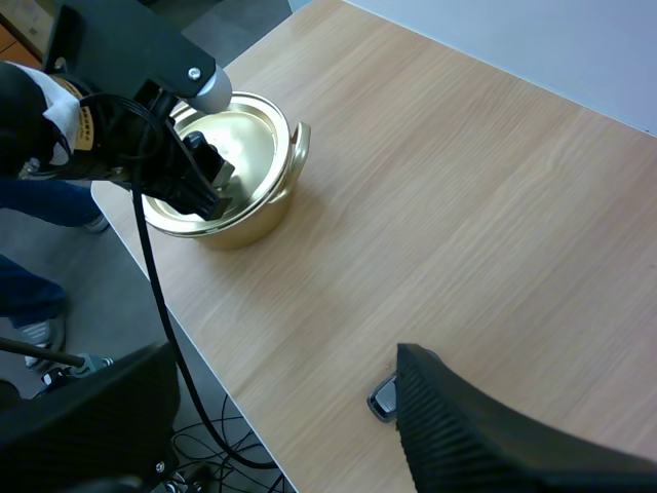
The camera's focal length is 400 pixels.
Question: How far back from the lens is the car at (380,399)?
A) 305 mm B) 462 mm
Answer: A) 305 mm

Question: Now find how far the car at (380,399) is from point (134,449).
A) 239 mm B) 149 mm
Answer: A) 239 mm

Question: What's the depth of point (335,99) in this frame?
A) 1024 mm B) 490 mm
Answer: B) 490 mm

Question: Please tell me the depth of point (54,63) as seen from the camera.
A) 484 mm B) 334 mm C) 230 mm
Answer: C) 230 mm

Question: Where along the depth axis is point (454,75), counting from the camera?
A) 462 mm B) 269 mm
Answer: A) 462 mm

